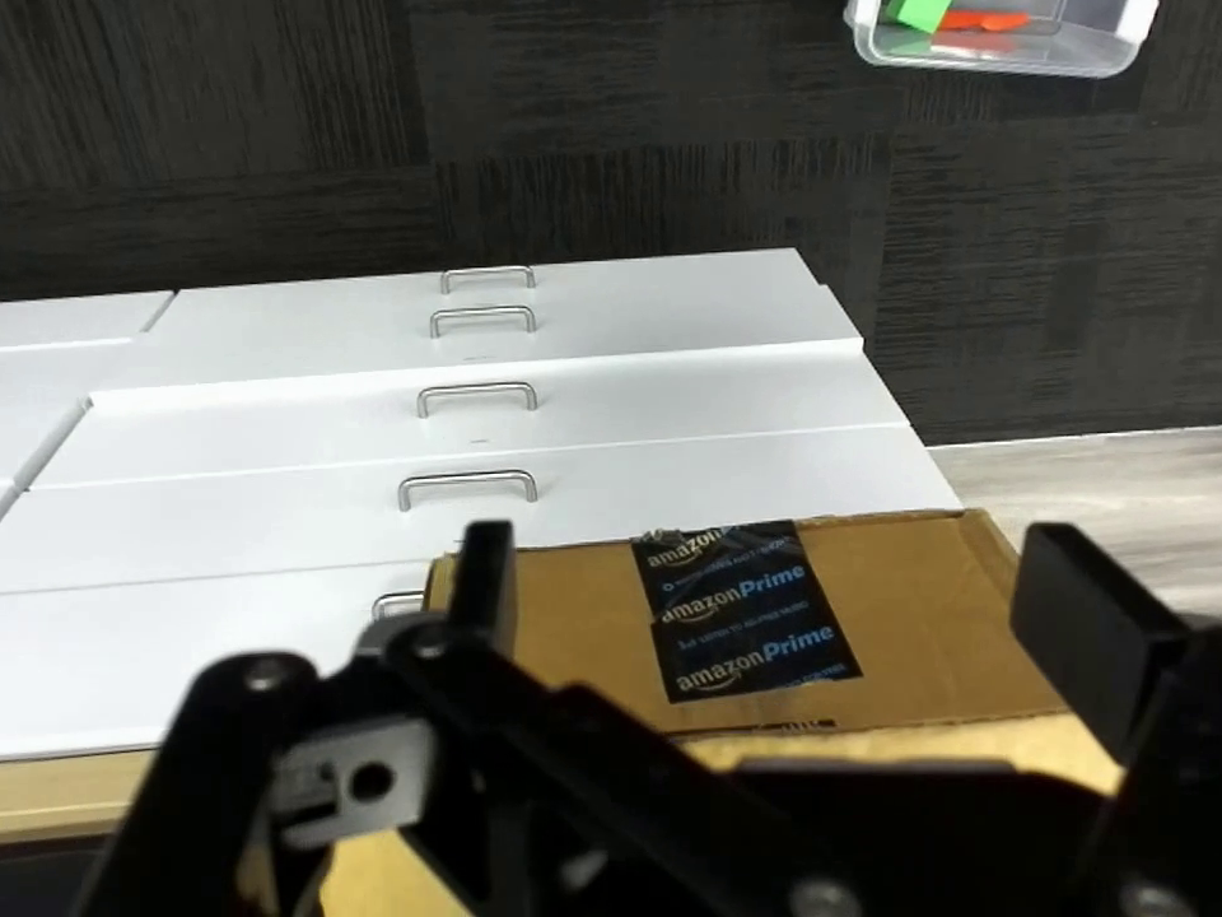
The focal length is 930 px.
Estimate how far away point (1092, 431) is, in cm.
150.7
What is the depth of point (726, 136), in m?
1.203
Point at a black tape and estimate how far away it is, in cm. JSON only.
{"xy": [749, 638], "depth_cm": 34.3}
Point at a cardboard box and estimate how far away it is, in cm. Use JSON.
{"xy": [675, 619], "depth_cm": 35.4}
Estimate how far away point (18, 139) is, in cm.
115.2
